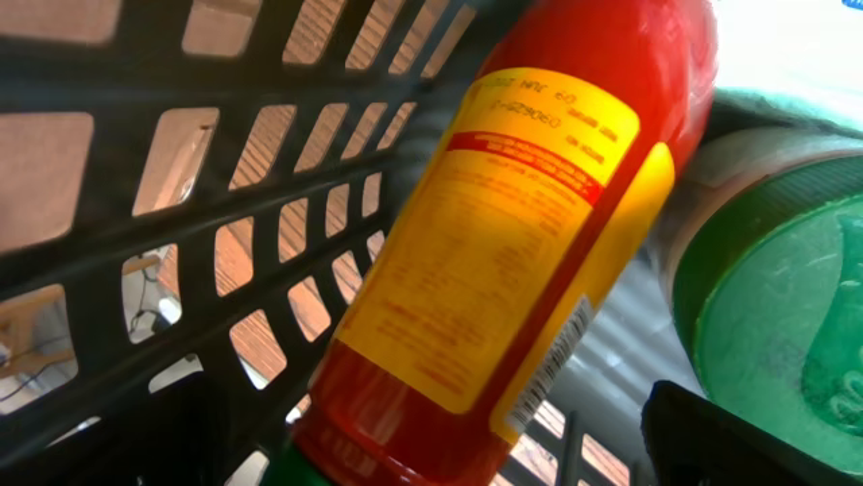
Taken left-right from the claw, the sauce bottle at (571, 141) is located 3 centimeters to the right.
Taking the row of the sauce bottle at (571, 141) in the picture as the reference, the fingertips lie below it.
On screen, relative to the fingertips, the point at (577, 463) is lower.
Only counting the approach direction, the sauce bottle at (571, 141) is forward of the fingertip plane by 1 centimeter.
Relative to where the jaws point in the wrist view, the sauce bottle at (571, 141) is 5 centimeters up.
